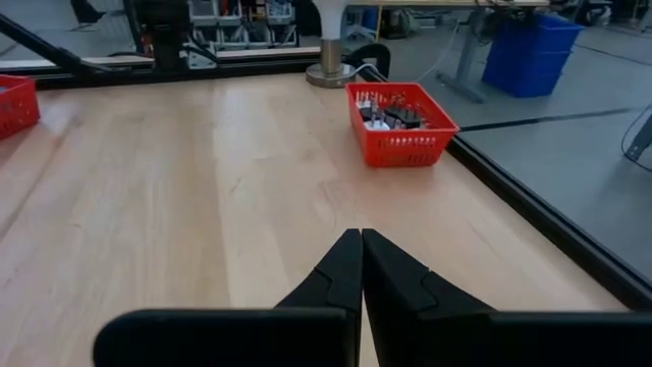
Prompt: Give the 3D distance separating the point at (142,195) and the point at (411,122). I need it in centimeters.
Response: 32 cm

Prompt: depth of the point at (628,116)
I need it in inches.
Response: 100 in

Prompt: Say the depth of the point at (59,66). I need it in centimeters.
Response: 58 cm

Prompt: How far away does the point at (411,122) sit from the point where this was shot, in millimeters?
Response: 418 mm

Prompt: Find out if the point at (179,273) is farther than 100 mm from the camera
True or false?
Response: true

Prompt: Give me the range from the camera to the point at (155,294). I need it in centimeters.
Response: 26 cm

